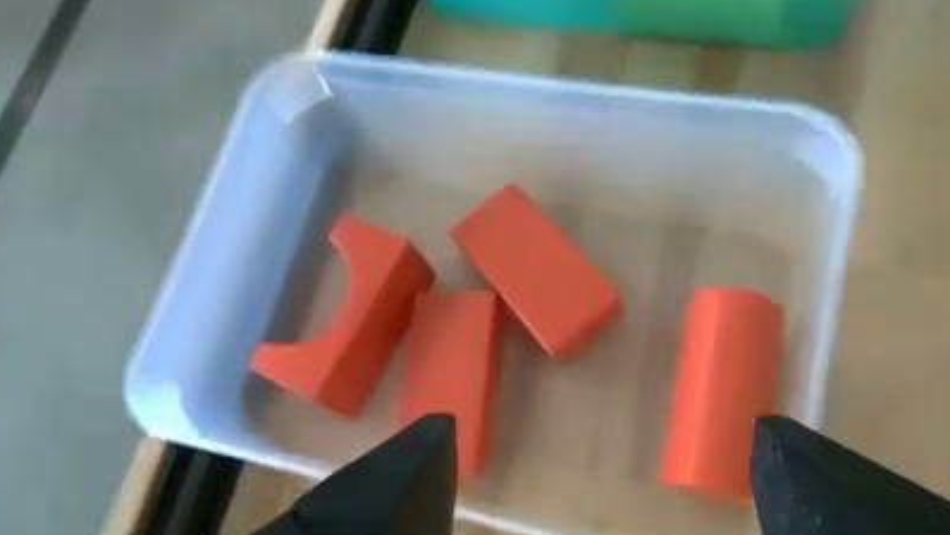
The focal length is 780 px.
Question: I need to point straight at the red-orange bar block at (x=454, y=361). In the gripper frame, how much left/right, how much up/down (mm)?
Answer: You'd move 41 millimetres to the left and 43 millimetres down.

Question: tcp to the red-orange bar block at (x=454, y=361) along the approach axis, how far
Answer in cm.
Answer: 13.5 centimetres ahead.

